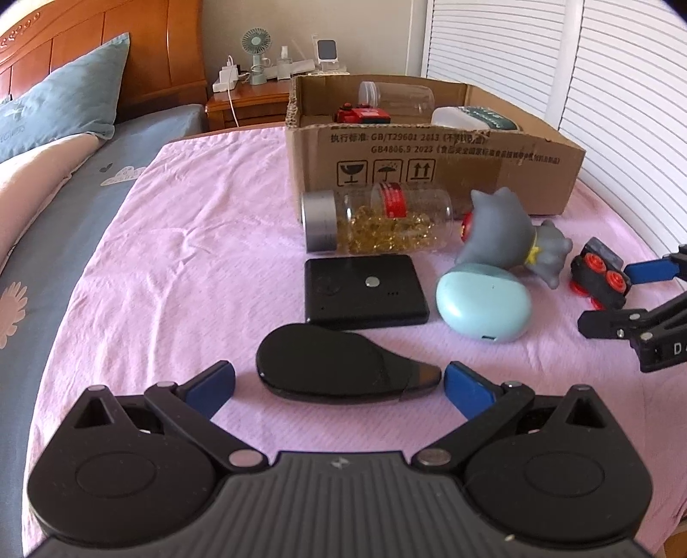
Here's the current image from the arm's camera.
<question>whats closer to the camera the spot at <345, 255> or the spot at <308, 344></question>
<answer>The spot at <308, 344></answer>
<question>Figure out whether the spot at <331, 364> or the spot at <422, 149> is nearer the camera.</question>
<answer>The spot at <331, 364></answer>
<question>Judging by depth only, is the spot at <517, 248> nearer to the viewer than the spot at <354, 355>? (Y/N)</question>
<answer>N</answer>
